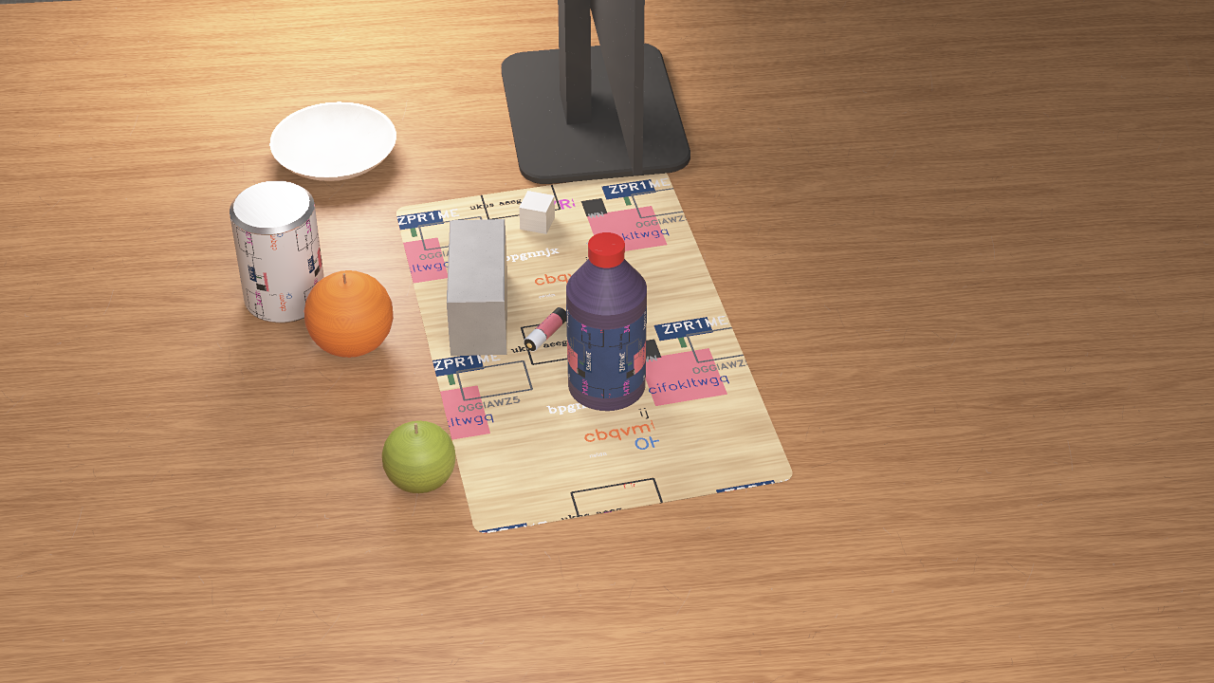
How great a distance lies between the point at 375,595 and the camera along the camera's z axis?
1.539 meters

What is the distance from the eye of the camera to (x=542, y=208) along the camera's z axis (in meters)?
1.853

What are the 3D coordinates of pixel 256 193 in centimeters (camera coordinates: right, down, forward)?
(-30.8, -13.0, 173.6)

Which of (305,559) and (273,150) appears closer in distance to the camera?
(305,559)

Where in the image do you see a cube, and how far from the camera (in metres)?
[537,212], 1.851 metres

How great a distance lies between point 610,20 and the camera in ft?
5.784

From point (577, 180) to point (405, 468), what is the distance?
17.62 inches

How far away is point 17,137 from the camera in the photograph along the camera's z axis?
1.983m

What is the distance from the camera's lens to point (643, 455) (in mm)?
1650

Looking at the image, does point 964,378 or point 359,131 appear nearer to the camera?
point 964,378

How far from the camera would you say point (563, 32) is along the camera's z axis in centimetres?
191.9

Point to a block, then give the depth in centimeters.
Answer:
[477, 287], 171.1 centimeters

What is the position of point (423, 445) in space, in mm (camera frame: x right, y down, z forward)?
(-147, 83, 1586)

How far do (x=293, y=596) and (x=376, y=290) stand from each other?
30.1 centimetres

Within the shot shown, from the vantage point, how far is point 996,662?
1489 mm

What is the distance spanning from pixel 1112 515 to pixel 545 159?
0.660 m

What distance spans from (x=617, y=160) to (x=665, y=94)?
4.81 inches

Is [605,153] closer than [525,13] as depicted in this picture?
Yes

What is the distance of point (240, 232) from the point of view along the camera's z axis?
171.1 centimetres
